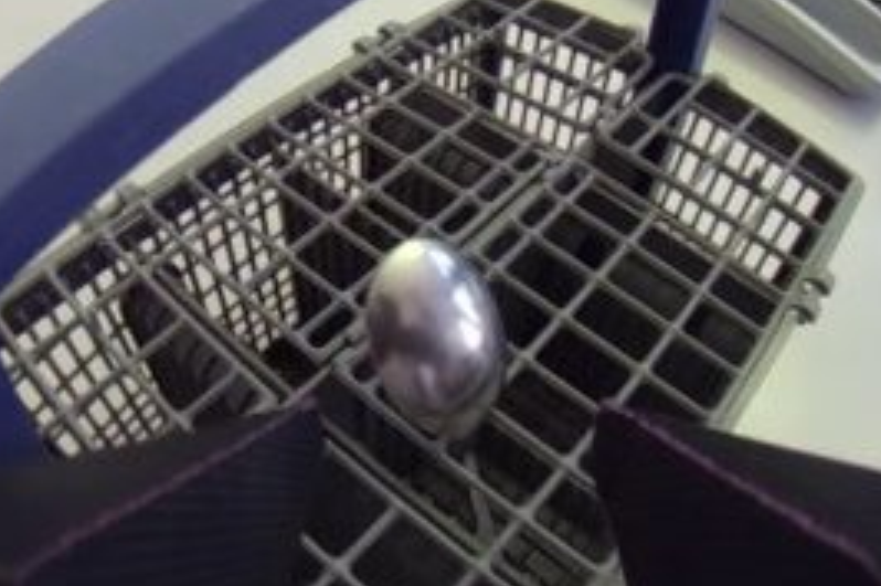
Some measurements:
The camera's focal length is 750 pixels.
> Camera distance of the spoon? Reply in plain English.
It's 12.7 cm away.
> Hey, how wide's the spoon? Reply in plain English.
It's about 2.3 cm across.
